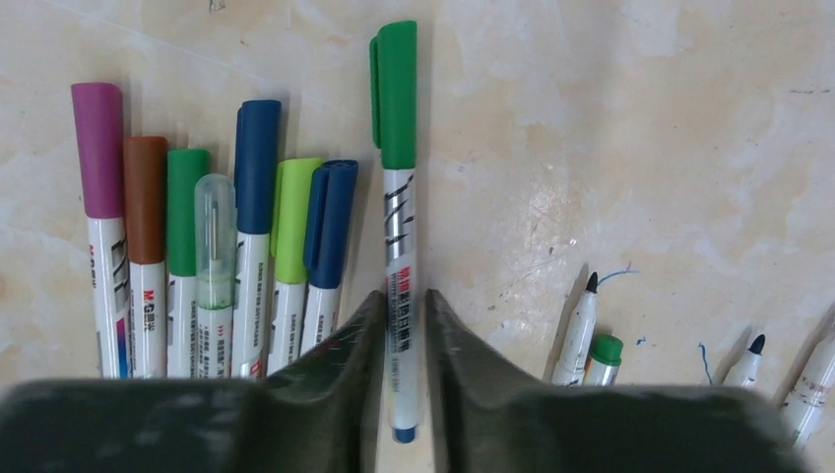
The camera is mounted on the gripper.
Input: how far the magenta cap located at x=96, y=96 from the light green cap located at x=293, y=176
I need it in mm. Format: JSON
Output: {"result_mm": 63}
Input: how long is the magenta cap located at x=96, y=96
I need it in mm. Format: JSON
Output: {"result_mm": 42}
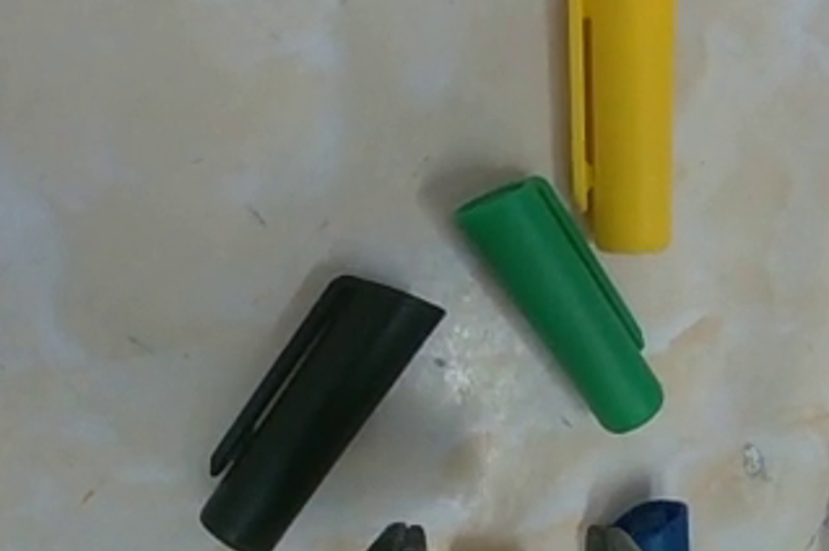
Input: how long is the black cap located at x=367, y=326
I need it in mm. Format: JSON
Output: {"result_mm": 39}
